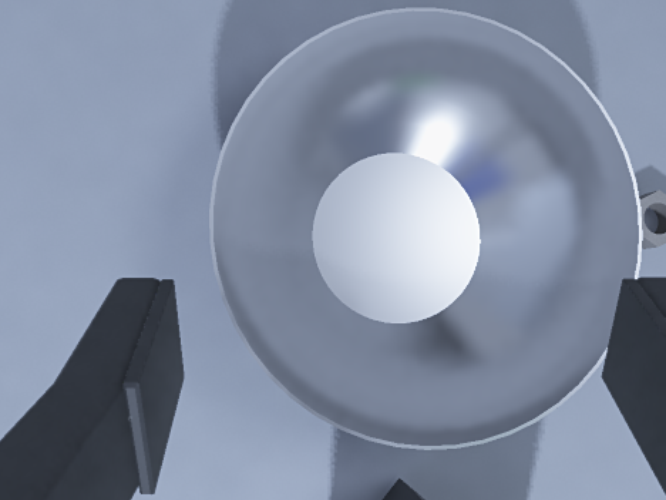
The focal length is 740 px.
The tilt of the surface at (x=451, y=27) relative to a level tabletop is 77°.
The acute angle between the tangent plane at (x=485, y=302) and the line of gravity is 55°.
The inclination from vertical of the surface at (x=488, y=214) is 56°.
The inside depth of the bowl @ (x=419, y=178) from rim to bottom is 4.8 centimetres.
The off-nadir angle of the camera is 10°.
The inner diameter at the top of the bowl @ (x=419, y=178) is 13.7 centimetres.
